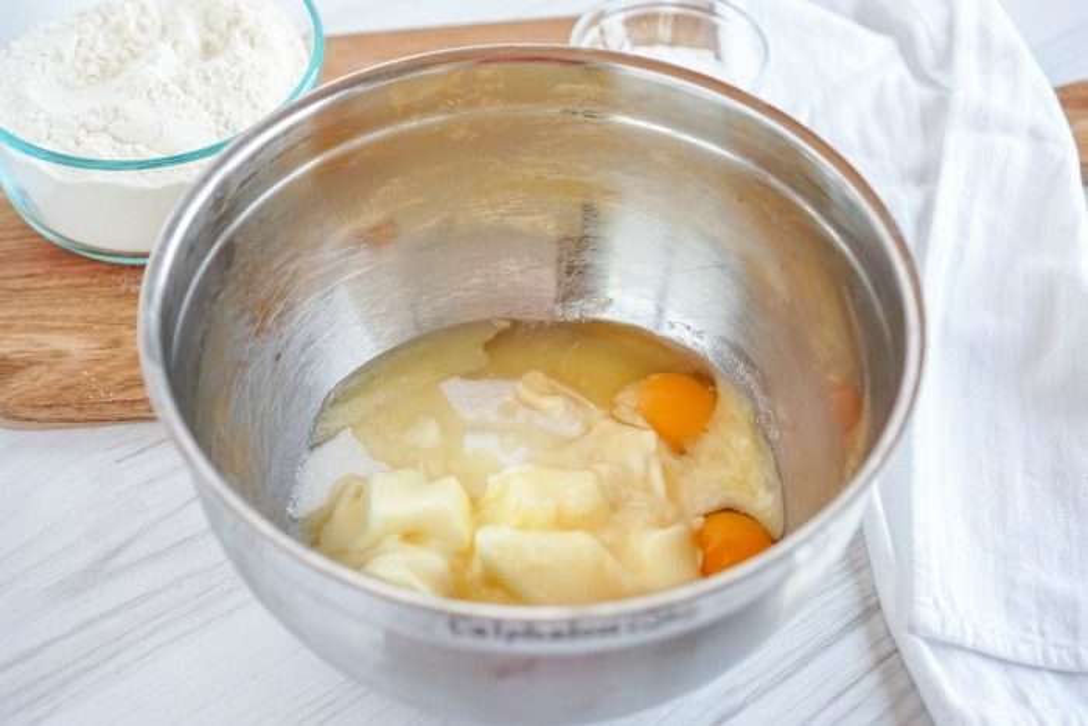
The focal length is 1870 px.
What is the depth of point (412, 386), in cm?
63.3
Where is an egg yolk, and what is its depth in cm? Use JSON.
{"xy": [675, 406], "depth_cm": 61.5}
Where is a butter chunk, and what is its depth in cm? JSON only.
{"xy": [398, 513], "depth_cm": 55.3}
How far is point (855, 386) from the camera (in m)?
0.56
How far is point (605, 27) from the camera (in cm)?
76.1
